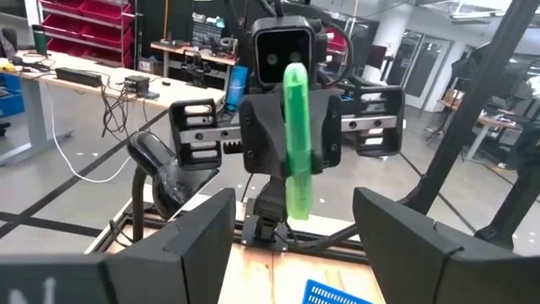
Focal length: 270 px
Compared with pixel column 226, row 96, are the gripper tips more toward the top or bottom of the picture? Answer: Bottom.
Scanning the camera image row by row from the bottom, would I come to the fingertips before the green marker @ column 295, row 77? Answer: Yes.
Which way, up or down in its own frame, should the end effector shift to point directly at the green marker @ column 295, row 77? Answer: Up.
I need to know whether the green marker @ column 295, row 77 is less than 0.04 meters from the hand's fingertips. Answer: No.
